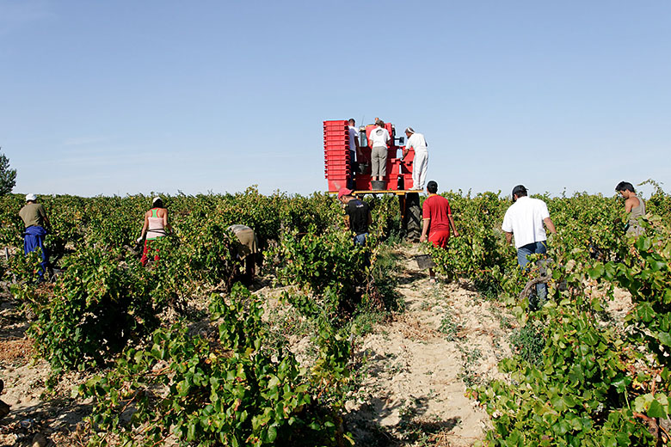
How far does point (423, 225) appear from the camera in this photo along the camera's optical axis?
717cm

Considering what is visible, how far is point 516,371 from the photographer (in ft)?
8.70

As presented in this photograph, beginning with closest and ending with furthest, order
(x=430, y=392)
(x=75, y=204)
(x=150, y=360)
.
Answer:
1. (x=150, y=360)
2. (x=430, y=392)
3. (x=75, y=204)

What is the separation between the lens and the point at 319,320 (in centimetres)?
451

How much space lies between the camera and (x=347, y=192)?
6.97m

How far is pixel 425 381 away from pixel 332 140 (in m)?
6.79

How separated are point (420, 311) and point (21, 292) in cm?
463

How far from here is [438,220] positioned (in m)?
7.12

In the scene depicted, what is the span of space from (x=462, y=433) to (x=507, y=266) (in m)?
3.54

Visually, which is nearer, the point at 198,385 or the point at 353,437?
the point at 198,385

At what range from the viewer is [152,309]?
5.23m

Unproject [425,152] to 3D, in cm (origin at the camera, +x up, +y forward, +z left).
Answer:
(159, 1041, -202)

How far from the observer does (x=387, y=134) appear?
10531 mm

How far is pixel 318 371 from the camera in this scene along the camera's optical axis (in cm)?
285

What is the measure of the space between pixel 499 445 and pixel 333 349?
1.10 m

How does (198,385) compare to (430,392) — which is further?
(430,392)

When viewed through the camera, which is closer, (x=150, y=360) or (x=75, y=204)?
(x=150, y=360)

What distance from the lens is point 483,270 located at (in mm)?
6781

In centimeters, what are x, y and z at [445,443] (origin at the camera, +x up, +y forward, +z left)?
(-164, 344, -81)

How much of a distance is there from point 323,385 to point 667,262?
206cm

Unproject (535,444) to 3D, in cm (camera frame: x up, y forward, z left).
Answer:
(-113, 236, -102)

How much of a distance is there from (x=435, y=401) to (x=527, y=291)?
1472mm

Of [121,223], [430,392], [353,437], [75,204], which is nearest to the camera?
[353,437]
